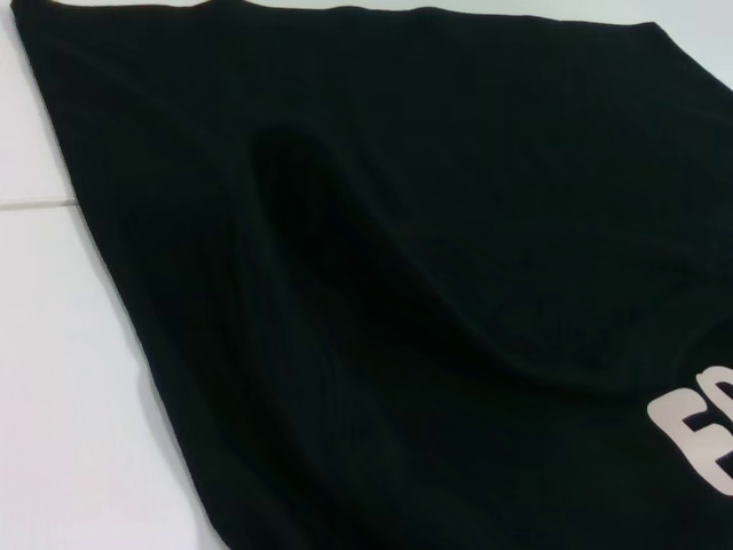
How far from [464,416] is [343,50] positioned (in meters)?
0.263

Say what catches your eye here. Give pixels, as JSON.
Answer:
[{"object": "shirt", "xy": [402, 274]}]

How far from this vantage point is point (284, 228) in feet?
1.004

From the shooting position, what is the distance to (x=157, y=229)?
29.1 centimetres

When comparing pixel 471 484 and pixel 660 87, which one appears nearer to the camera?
pixel 471 484

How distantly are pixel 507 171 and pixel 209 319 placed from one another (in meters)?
0.208

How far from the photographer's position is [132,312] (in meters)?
0.260

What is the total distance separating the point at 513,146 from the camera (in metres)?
0.418

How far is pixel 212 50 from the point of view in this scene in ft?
1.296

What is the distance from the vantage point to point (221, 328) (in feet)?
0.863

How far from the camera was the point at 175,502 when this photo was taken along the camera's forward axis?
218mm

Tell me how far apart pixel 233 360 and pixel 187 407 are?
0.024 m

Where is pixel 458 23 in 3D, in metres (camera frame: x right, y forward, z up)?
(0.073, 0.515, 0.187)

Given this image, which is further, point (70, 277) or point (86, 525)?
point (70, 277)

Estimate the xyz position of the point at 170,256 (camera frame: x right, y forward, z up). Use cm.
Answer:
(-7.6, 28.4, 0.9)

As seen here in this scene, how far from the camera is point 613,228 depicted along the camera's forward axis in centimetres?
38.4

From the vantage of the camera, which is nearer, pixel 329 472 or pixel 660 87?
pixel 329 472

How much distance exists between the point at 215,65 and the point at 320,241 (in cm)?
14.3
